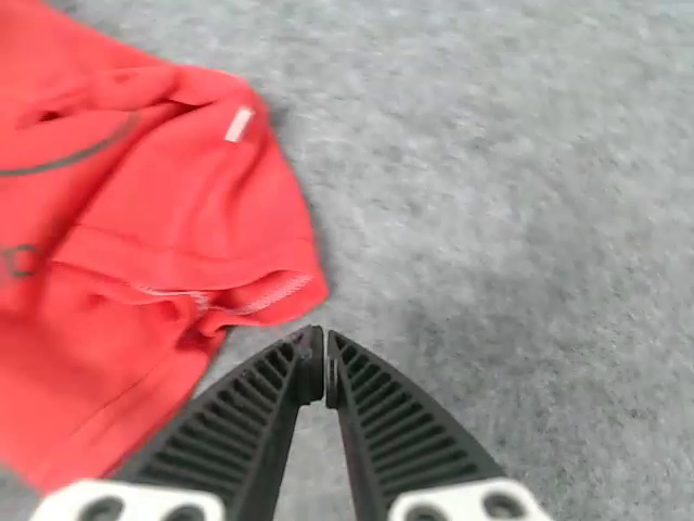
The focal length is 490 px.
Kindly provide the distance between the spot at pixel (x=394, y=254) and the red shirt at (x=130, y=238). In inches, please. No need to be exact. Reply in plain English.
=> In the real scene, the spot at pixel (x=394, y=254) and the red shirt at (x=130, y=238) are separated by 4 inches, point to point.
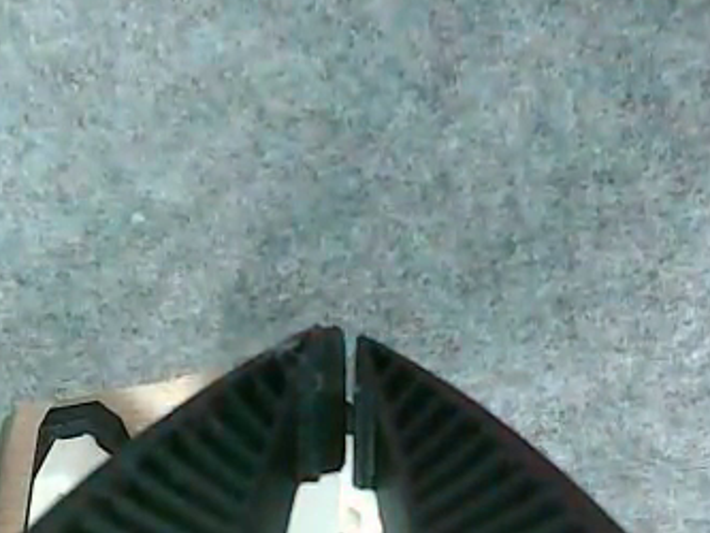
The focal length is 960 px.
Kindly provide the distance between the spot at pixel (x=497, y=474) and the spot at pixel (x=689, y=178). In inches, please. No need to be exact. Reply in plain English.
=> In the real scene, the spot at pixel (x=497, y=474) and the spot at pixel (x=689, y=178) are separated by 5 inches, point to point.
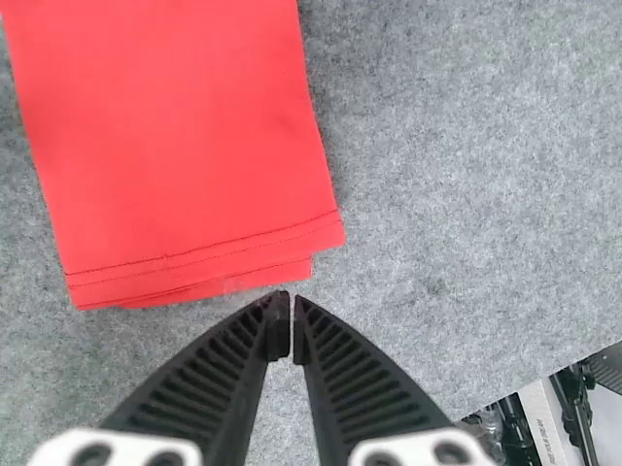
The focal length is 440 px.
Kindly provide the distance between the spot at pixel (x=605, y=423) and the folded red cotton shirt at (x=165, y=135). In inches, please. No need to be exact. Reply in plain English.
=> In the real scene, the spot at pixel (x=605, y=423) and the folded red cotton shirt at (x=165, y=135) are separated by 47 inches, point to point.
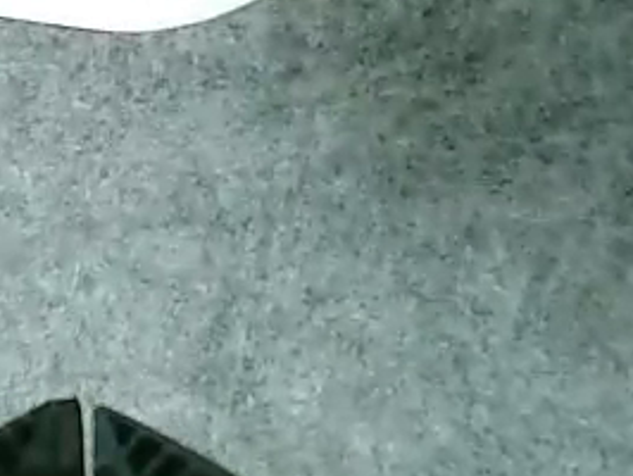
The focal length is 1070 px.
Kindly provide the distance between the spot at pixel (x=627, y=405) and the spot at pixel (x=289, y=41). In inches, please. No need to be exact. Reply in plain English.
=> In the real scene, the spot at pixel (x=627, y=405) and the spot at pixel (x=289, y=41) are separated by 4 inches, point to point.
